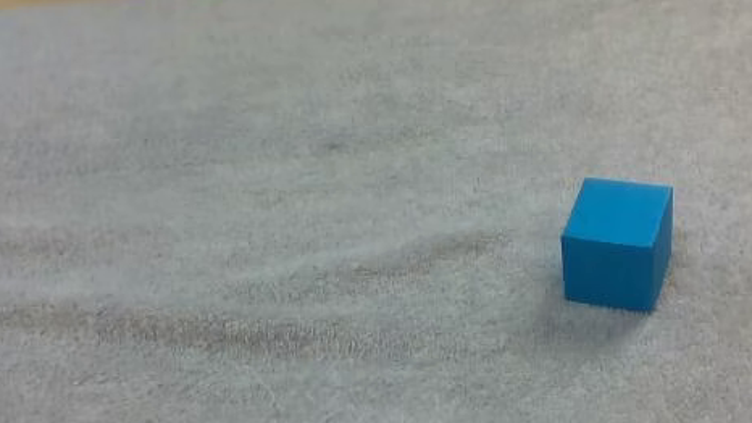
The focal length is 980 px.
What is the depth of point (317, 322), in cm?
45.4
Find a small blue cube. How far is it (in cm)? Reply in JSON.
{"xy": [617, 239], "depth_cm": 41.1}
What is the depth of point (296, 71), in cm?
60.4
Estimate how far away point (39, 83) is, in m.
0.63
